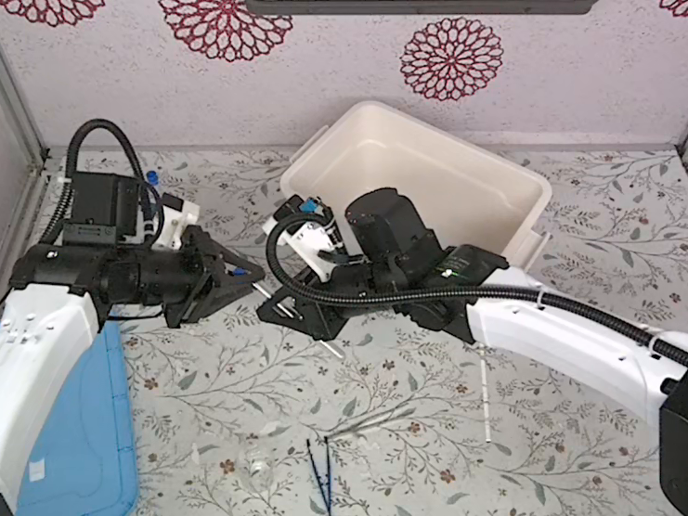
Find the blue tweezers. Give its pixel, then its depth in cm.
(324, 478), 86.8 cm
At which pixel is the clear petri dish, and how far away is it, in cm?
(258, 469), 87.8 cm
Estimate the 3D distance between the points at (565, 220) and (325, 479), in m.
0.586
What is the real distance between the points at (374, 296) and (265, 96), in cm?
59.6
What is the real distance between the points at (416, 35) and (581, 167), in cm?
38.2
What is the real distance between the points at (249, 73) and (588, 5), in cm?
53.8
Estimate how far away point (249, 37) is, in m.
1.109
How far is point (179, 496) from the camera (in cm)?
85.9
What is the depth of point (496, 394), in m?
0.944
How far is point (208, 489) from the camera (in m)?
0.862
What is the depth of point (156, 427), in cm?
91.6
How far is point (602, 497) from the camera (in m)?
0.859
